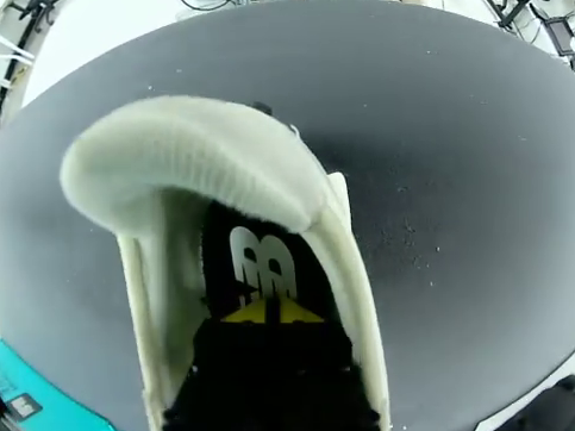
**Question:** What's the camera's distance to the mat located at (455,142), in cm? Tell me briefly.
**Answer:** Close to 13.8 cm.

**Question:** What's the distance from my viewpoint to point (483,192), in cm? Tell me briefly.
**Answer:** It's roughly 13.6 cm from the lens.

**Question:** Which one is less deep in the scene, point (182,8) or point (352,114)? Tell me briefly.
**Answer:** It looks like point (352,114) is nearer.

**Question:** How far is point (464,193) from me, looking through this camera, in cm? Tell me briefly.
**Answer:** Depth: 13.7 cm.

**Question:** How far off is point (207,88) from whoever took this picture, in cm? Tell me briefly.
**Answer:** The depth is 15.0 cm.

